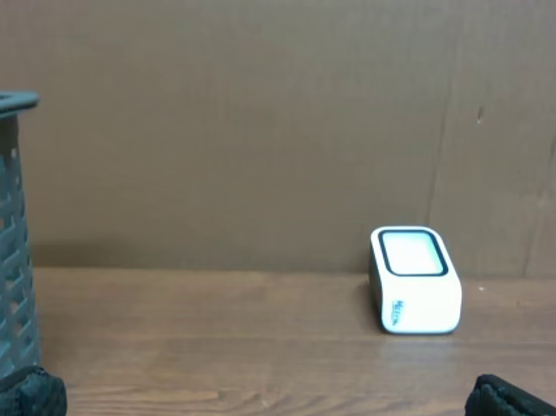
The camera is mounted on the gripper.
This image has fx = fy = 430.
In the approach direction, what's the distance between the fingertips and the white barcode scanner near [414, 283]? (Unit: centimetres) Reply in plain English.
The white barcode scanner near [414, 283] lies ahead of the gripper tips, along the gripper axis, by 34.6 cm.
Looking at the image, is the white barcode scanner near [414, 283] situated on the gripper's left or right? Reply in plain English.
To center on the white barcode scanner near [414, 283], the arm must translate right.
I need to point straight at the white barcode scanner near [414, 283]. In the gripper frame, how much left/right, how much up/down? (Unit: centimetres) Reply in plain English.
In gripper coordinates, pointing the fingers straight at the white barcode scanner near [414, 283] calls for a shift of 17.3 cm right and 18.6 cm down.
